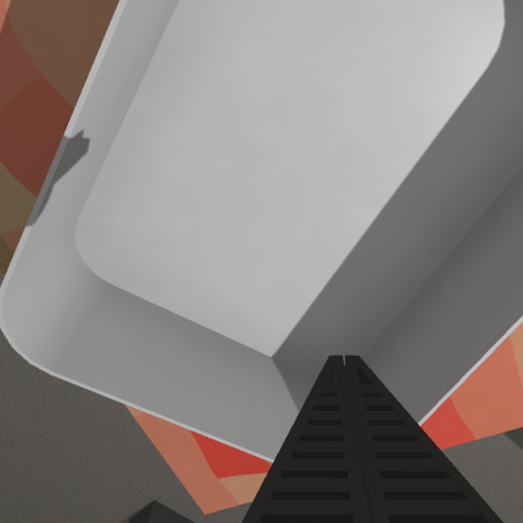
Robot, how far forward along the tool axis is the bin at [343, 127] from your fingertips?
=> Still 0.163 m.
what sideways move puts the gripper in line with the spot at [403, 12]?
=> 0.042 m to the right.
if the hand moves 0.3 m straight ahead, does it still fall short of the spot at [403, 12]
Yes or no?
=> no
What's the planar correction from the current tool axis to the spot at [16, 64]?
=> 0.157 m to the left and 0.048 m up, then it's aligned.
Shift the hand to face the spot at [402, 119]: how much over and up or down?
=> Just 0.046 m to the right and 0.019 m up.
How far forward is the spot at [16, 64], measured from the fingertips along where the gripper points?
=> 0.162 m more.
how far ahead along the gripper direction is the spot at [402, 119]
=> Close to 0.164 m.
